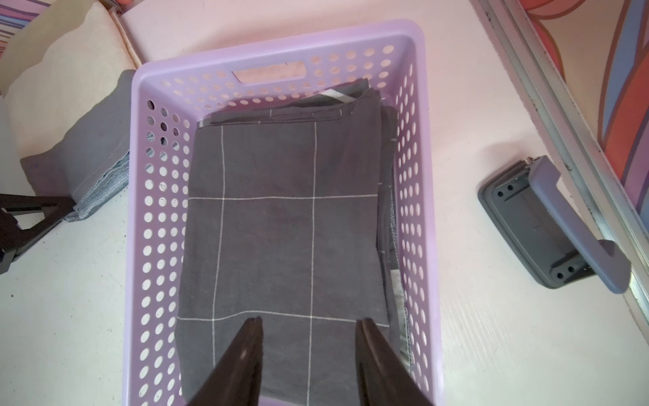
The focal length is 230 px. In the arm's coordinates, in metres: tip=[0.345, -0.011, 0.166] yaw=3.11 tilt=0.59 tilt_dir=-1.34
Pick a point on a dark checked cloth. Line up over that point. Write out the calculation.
Dark checked cloth: at (285, 258)
Spot straight below the gripper: (339, 274)
Offset right in the image ≈ -0.051 m
Offset up in the image ≈ 0.013 m
Image right, in the arm's axes = (cos(yaw), sin(yaw)) = (cos(3.11), sin(3.11)) = (-1.000, 0.032)
Image up, in the arm's axes = (-sin(yaw), cos(yaw)) = (-0.032, -1.000)
Move = offset right * image right + offset up * image up = -0.051 * (-1.000, 0.032) + 0.013 * (-0.032, -1.000) = (0.051, -0.015) m
Target = tip + move = (0.345, -0.011) + (0.051, -0.015) = (0.396, -0.026) m
Length of the move = sqrt(0.051^2 + (-0.015)^2) = 0.053 m
Lined up already (within 0.02 m)? 0.053 >= 0.02, so no
